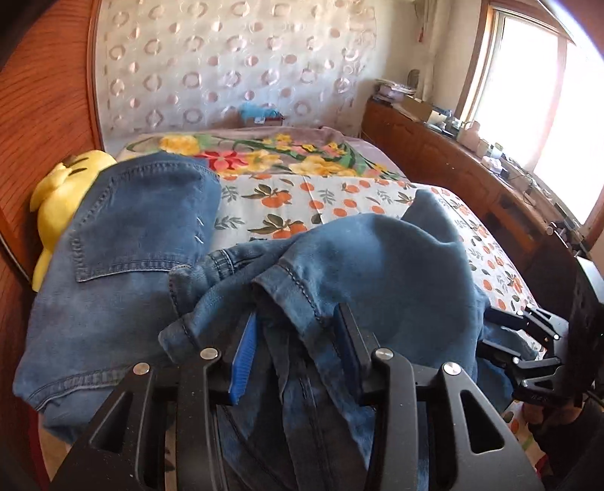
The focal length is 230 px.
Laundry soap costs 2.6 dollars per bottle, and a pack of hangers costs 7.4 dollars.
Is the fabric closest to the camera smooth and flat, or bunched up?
It is bunched up and wrinkled.
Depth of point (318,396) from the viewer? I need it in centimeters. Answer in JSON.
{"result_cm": 9.0}
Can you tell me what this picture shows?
Black robot grippers are working with blue denim on a bed with a patterned sheet, in a room with a bright window and a wooden counter.
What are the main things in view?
Denim clothing, bed, yellow plush toy, window, wooden counter, black robot grippers
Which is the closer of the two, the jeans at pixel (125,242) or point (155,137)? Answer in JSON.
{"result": "jeans at pixel (125,242)"}
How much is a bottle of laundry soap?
A bottle of laundry soap costs 2.6 dollars.
